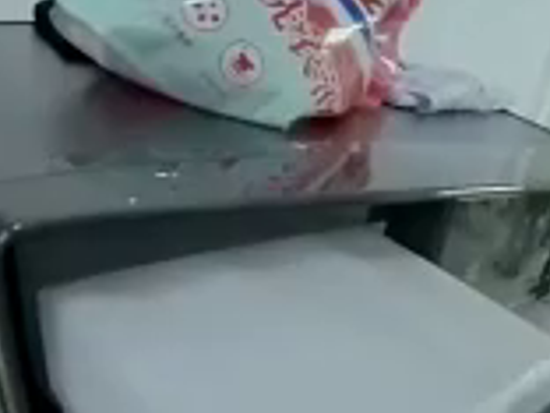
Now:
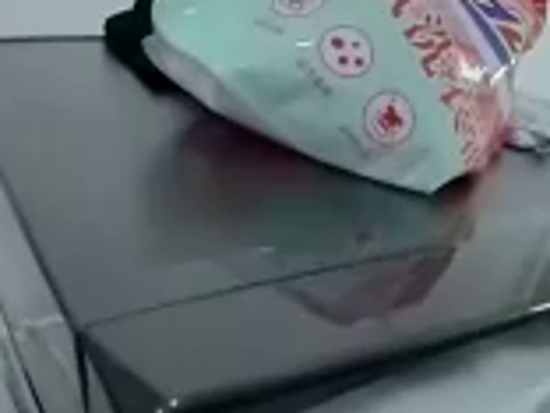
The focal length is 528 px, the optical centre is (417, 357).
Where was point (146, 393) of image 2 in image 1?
out of view
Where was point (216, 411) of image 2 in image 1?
[47, 234]
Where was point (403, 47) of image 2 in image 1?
[255, 6]
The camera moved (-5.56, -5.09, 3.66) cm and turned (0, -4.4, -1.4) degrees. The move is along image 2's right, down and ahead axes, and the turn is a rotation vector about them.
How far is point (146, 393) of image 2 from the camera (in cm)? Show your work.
Same point in image 1: out of view, so can't triangulate
Depth ≈ 11.7 cm
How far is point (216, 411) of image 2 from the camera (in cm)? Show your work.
Same point in image 1: (47, 234)
Lens distortion: too large to triangulate
Depth ≈ 12.2 cm
